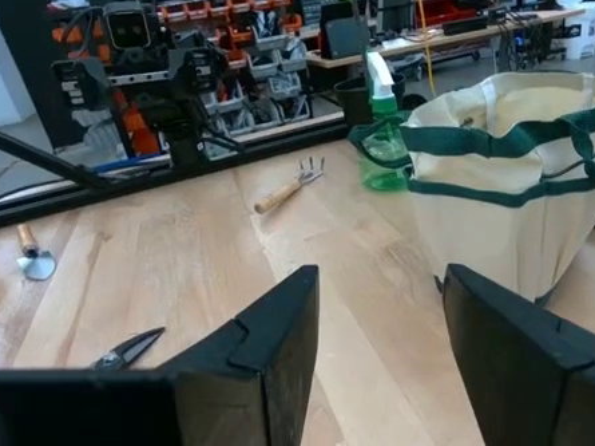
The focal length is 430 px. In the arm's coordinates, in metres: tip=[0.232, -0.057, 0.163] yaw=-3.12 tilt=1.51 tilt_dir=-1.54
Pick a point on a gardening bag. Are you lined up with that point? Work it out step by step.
Gardening bag: at (520, 160)
Going straight down, the gripper lands: below the image
Error right in the image ≈ 0.092 m
Error up in the image ≈ 0.153 m
Image right, in the arm's axes = (cos(yaw), sin(yaw)) = (cos(-3.12), sin(-3.12)) = (-1.000, -0.022)
Image up, in the arm's axes = (-sin(yaw), cos(yaw)) = (0.022, -1.000)
Move = error right * image right + error up * image up = 0.092 * (-1.000, -0.022) + 0.153 * (0.022, -1.000) = (-0.089, -0.155) m
New position = tip + move = (0.232, -0.057) + (-0.089, -0.155) = (0.143, -0.212) m
Distance to move = sqrt((-0.089)^2 + (-0.155)^2) = 0.179 m
Lined up (within 0.02 m)? 0.179 >= 0.02, so no
